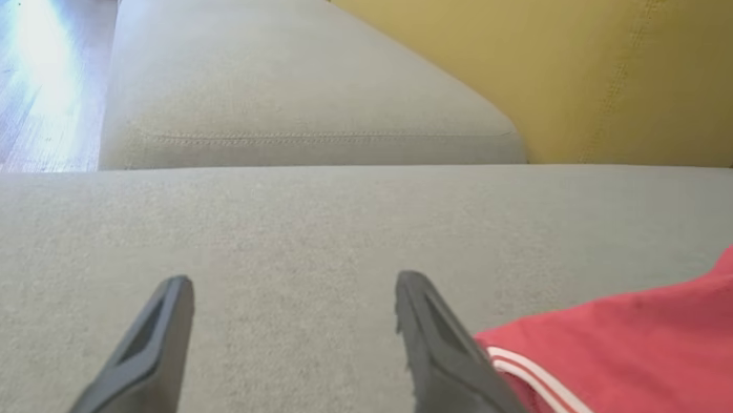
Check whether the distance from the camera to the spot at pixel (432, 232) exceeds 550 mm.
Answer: nope
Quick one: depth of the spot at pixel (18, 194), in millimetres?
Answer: roughly 340 mm
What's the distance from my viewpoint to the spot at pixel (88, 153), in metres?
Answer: roughly 1.209 m
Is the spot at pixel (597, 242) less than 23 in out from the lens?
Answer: yep
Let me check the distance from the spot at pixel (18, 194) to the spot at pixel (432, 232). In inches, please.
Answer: roughly 11.7 in
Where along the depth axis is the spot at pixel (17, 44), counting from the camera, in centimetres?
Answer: roughly 190.2 cm
